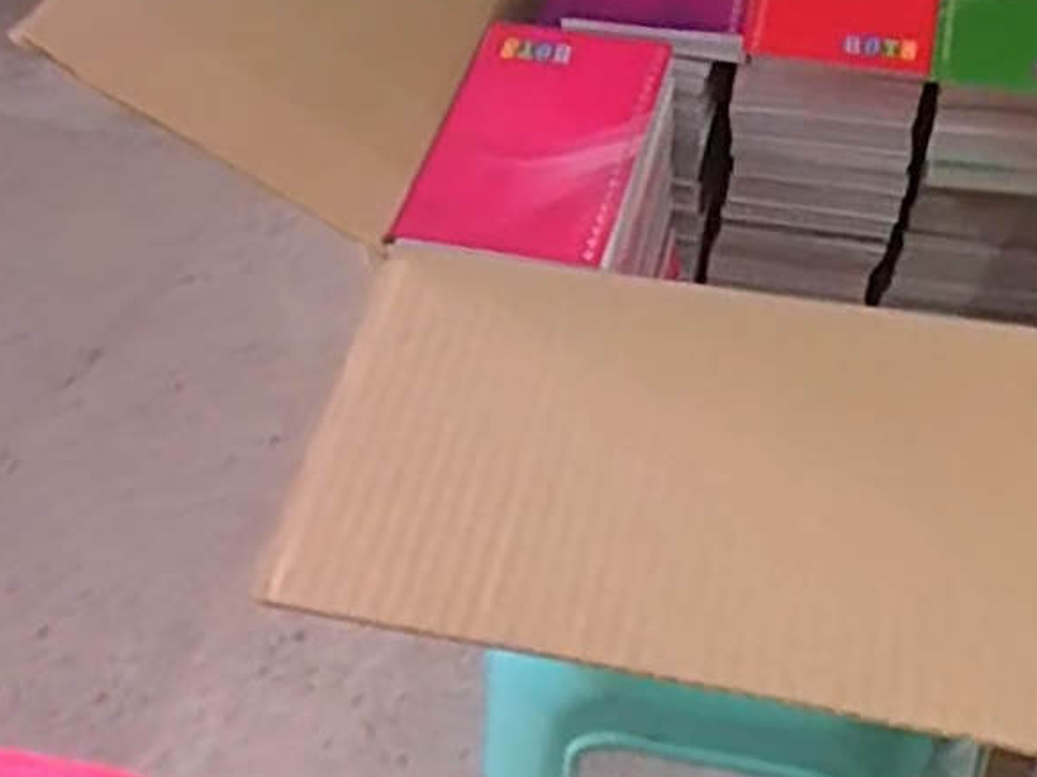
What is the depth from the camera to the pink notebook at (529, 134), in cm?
50.5
